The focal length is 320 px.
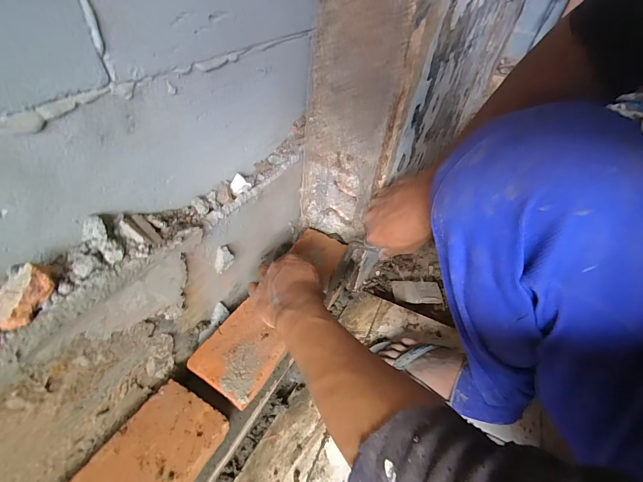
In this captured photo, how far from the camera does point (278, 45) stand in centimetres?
39.9

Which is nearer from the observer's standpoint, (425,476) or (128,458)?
(425,476)

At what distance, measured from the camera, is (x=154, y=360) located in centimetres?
37.3

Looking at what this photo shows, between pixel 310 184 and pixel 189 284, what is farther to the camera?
pixel 310 184

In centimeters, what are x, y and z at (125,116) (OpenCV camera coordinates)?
(-16.5, -10.5, 27.1)

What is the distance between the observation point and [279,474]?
438mm

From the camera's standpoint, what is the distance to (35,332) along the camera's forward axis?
0.228 metres

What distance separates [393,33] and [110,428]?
53.9 centimetres

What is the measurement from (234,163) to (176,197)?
0.096 meters

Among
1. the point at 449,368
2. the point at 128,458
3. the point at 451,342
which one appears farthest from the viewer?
the point at 451,342

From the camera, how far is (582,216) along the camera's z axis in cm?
18.9

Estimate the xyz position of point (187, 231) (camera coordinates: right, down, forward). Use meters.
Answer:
(-0.138, -0.010, 0.331)

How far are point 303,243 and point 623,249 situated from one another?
16.57 inches

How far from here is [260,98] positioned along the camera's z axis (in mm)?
412

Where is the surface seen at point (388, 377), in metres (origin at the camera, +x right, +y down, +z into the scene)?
(0.050, 0.102, 0.241)

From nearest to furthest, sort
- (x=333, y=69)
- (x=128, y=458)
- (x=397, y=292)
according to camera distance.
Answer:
(x=128, y=458) < (x=333, y=69) < (x=397, y=292)

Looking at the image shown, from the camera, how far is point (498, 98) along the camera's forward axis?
13.61 inches

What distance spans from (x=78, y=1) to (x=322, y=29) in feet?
0.856

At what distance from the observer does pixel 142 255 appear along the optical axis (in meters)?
0.288

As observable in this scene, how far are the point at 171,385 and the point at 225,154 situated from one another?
28.5 cm

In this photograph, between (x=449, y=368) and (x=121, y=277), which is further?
(x=449, y=368)

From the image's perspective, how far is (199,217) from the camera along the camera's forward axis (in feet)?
1.209

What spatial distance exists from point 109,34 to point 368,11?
263mm
